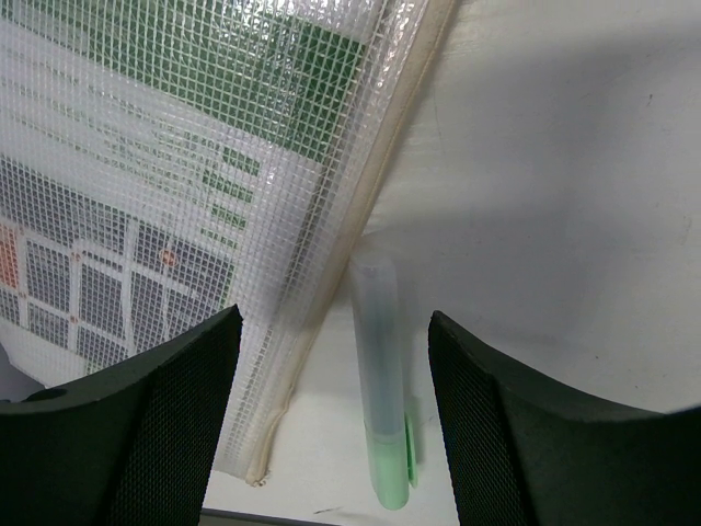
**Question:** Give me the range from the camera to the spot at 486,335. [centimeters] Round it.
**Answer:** 16 centimeters.

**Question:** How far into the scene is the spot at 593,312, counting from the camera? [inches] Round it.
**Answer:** Looks like 6 inches.

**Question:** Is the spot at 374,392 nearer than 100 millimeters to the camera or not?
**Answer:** nope

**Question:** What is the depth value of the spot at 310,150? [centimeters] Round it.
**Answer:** Looks like 14 centimeters.

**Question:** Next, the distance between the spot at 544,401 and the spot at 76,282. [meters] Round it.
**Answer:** Approximately 0.20 meters.

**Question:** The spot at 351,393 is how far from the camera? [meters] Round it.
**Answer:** That's 0.19 meters.

